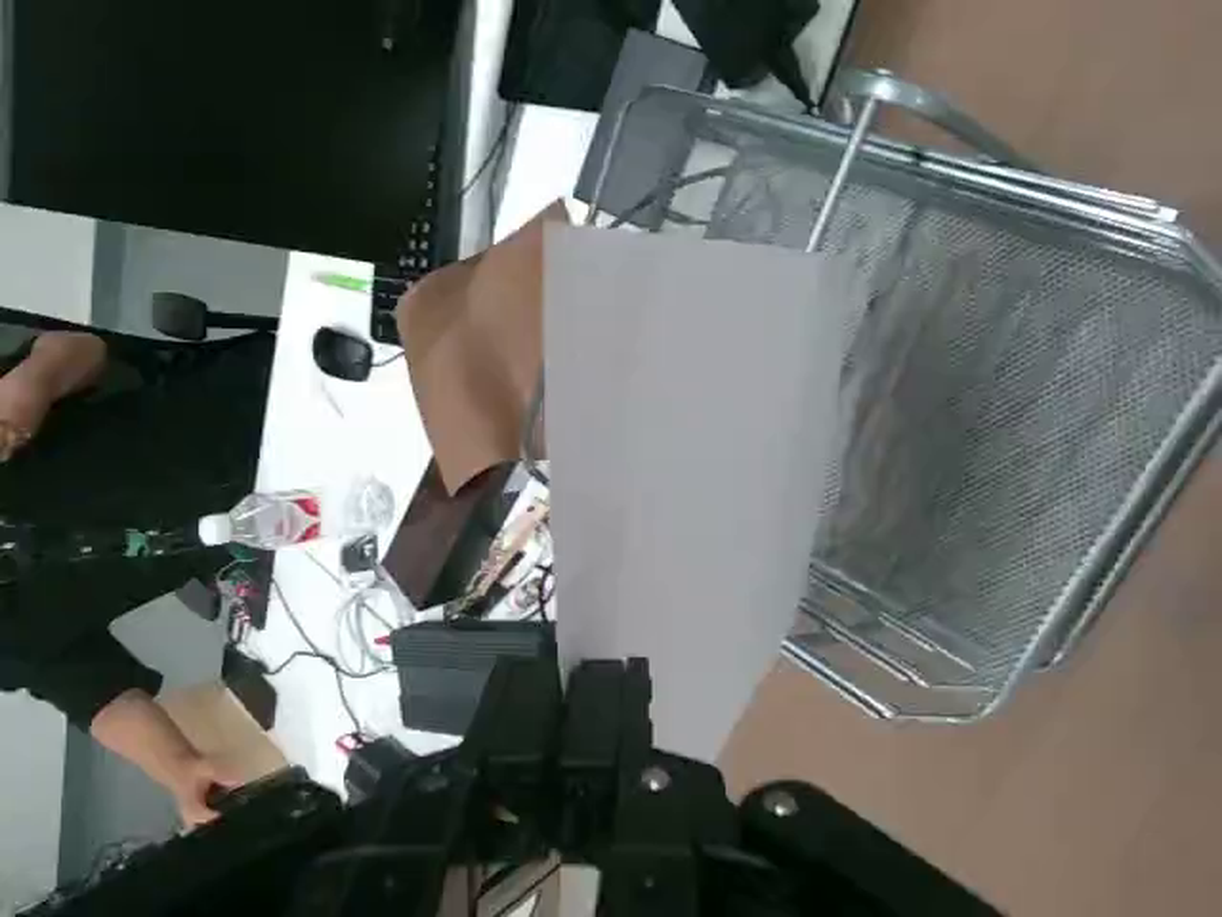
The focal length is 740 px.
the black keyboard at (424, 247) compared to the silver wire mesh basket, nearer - the silver wire mesh basket
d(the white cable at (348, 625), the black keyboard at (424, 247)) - 0.54 m
